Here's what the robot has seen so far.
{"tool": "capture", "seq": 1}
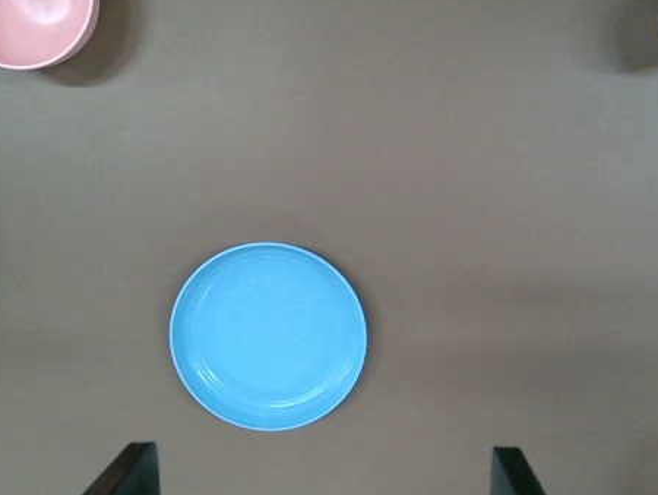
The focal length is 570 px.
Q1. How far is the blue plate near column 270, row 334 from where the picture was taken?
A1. about 59.7 cm

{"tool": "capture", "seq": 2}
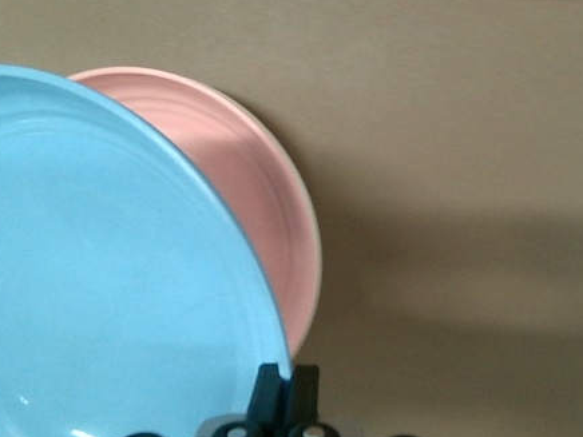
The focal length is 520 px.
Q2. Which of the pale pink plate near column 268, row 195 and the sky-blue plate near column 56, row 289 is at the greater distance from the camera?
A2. the pale pink plate

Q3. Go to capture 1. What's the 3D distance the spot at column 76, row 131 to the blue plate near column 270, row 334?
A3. about 27.8 cm

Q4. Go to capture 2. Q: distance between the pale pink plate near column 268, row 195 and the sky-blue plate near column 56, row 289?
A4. about 12.4 cm

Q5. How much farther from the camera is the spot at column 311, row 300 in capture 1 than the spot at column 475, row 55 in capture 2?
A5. 33.3 cm

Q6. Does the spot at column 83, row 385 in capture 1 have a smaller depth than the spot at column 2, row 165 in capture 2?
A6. nope

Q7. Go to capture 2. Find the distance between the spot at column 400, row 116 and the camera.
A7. about 27.0 cm

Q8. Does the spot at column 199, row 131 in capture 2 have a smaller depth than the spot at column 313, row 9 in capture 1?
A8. yep

